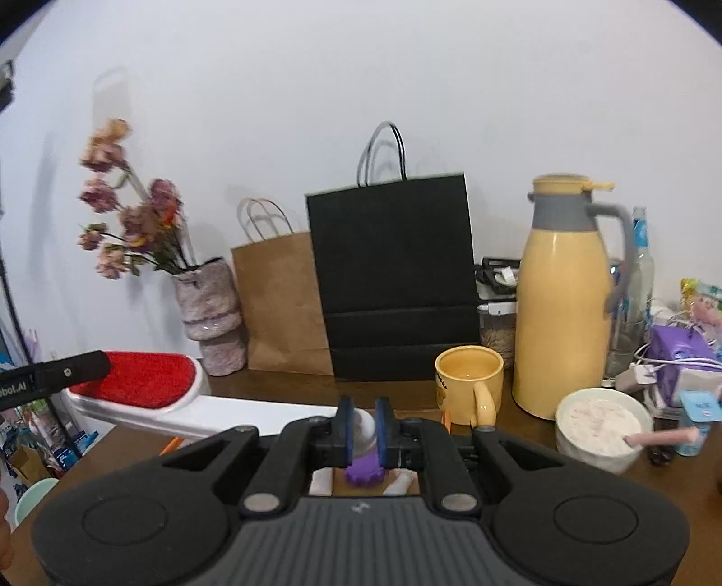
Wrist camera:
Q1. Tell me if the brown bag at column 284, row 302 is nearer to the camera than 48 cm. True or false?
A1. False.

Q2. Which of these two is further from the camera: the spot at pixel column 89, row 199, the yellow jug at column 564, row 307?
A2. The spot at pixel column 89, row 199 is farther.

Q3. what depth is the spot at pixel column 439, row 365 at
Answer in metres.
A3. Somewhere near 0.452 m.

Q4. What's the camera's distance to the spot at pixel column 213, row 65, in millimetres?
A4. 515 mm from the camera.

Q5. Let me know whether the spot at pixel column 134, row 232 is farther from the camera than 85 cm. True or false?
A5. False.

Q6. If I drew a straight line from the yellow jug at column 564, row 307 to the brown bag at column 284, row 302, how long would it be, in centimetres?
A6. About 47.3 cm apart.

